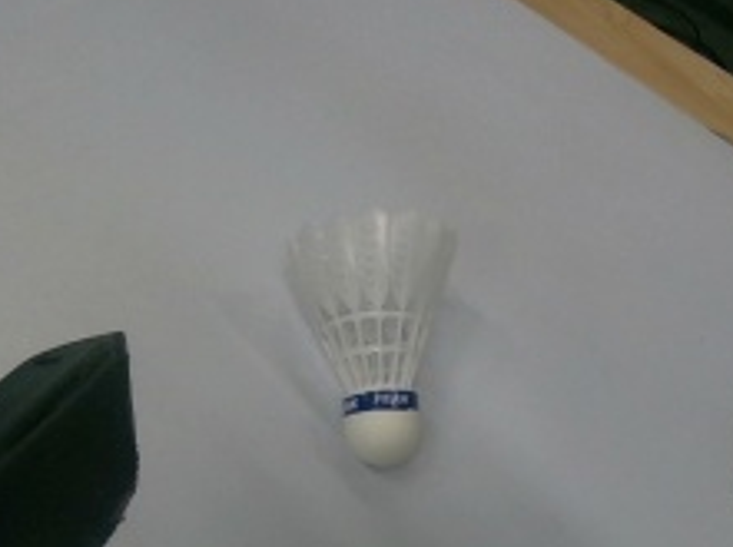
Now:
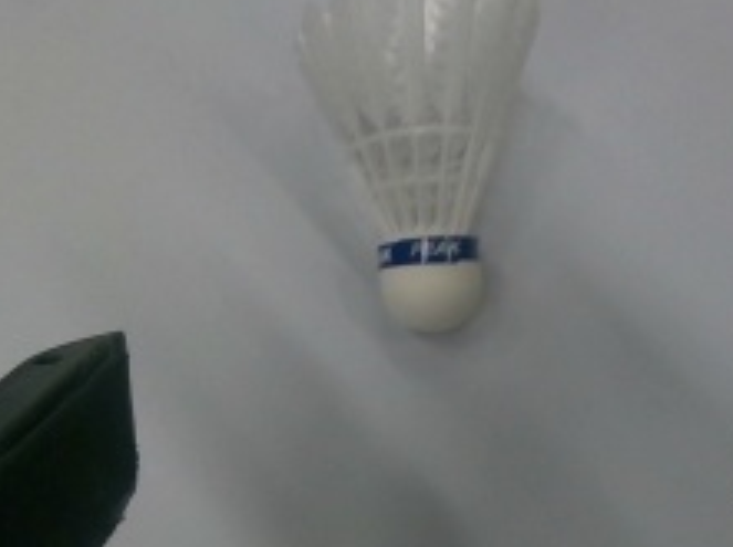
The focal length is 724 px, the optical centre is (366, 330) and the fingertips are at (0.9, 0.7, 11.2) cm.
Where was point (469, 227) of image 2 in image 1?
[412, 386]
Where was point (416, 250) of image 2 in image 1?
[375, 400]
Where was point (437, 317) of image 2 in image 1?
[388, 452]
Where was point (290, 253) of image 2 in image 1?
[271, 409]
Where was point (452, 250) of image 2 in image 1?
[402, 401]
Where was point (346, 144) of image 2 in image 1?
[320, 325]
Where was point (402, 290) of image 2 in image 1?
[362, 430]
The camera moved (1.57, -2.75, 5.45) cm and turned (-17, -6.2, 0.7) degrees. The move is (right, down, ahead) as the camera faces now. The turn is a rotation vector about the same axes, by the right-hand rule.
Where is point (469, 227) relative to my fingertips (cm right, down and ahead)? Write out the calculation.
Same point in image 1: (412, 386)
Lens distortion: small
Corrected for the turn = (412, 386) rotated by (17, 6.2, -0.7) degrees = (493, 166)
Disparity in y = 166 - 227 = -61 px
Pixels from centre = 166 - 330 = -164 px
Depth = (focal length * move down - pixels from centre * move ahead) / disparity = (724 * (-2.75) - (-164) * 5.45) / (-61) = (-1991 - (-893.8)) / (-61) = -1097.2 / (-61) = 18.0 cm
Right of the camera = (x - centre x) * depth / focal length = (469 - 366) * 18.0 / 724 = 2.6 cm
Down from the camera = (y - centre y) * depth / focal length = (227 - 330) * 18.0 / 724 = -2.6 cm
From the fingertips = (right, down, depth) - fingertips = (2.6, -2.6, 18.0) - (0.9, 0.7, 11.2) = (1.7, -3.3, 6.8) cm
Would closing now pinch that exact spot? no
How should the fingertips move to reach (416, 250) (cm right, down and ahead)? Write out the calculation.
Same point in image 1: (375, 400)
Lens distortion: small
Corrected for the turn = (375, 400) rotated by (17, 6.2, -0.7) degrees = (455, 182)
Disparity in y = 182 - 250 = -68 px
Pixels from centre = 182 - 330 = -148 px
Depth = (focal length * move down - pixels from centre * move ahead) / disparity = (724 * (-2.75) - (-148) * 5.45) / (-68) = (-1991 - (-806.6)) / (-68) = -1184.4 / (-68) = 17.4 cm
Right of the camera = (x - centre x) * depth / focal length = (416 - 366) * 17.4 / 724 = 1.2 cm
Down from the camera = (y - centre y) * depth / focal length = (250 - 330) * 17.4 / 724 = -1.9 cm
From the fingertips = (right, down, depth) - fingertips = (1.2, -1.9, 17.4) - (0.9, 0.7, 11.2) = (0.3, -2.6, 6.2) cm
Would closing now pinch that exact spot? no
